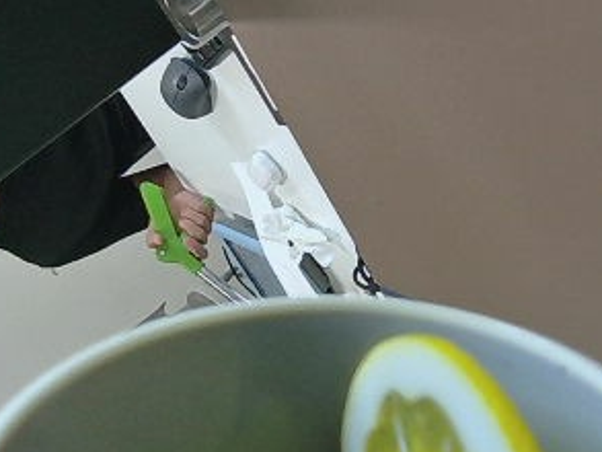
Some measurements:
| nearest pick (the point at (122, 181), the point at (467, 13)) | point at (467, 13) |
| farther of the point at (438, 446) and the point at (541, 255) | point at (541, 255) |
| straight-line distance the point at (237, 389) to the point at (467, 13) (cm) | 38.9 |
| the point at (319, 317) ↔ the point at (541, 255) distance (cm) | 48.6 |
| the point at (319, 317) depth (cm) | 14.7 |
